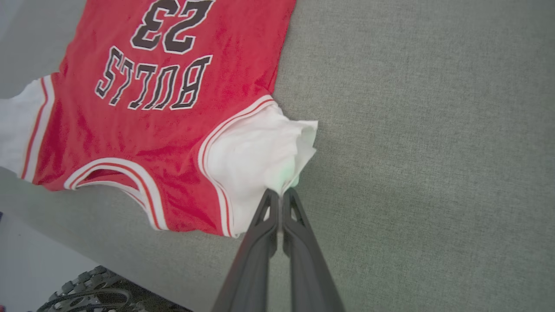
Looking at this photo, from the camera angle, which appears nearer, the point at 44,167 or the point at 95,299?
the point at 95,299

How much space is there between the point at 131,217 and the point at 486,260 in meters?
0.334

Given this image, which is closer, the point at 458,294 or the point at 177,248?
the point at 458,294

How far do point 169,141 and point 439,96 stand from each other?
0.845ft

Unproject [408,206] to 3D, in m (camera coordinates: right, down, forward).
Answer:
(0.108, 0.029, 0.173)

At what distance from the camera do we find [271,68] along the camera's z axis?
8.45 inches

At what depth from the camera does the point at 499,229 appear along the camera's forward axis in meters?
0.157

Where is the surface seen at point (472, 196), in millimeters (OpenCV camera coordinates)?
(156, 20, 165)

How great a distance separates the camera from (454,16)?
19.6 centimetres

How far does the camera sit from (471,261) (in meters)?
0.158

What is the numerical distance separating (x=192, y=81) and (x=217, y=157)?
0.376ft

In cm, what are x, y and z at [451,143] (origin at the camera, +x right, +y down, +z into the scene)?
(14.6, -2.4, 17.4)

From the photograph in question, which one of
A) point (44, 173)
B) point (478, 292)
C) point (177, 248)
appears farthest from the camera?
point (44, 173)

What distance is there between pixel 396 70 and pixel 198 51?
8.11 inches

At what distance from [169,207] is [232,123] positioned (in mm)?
102

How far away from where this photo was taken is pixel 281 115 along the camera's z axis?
0.600ft

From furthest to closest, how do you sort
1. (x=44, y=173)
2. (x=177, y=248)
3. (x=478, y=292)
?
(x=44, y=173) → (x=177, y=248) → (x=478, y=292)

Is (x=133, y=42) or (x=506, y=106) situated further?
(x=133, y=42)

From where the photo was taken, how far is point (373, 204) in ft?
0.586

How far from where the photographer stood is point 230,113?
20.4 cm

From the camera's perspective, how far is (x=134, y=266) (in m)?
0.224

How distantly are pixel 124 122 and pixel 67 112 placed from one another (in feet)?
0.333

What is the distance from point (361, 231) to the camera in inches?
6.99
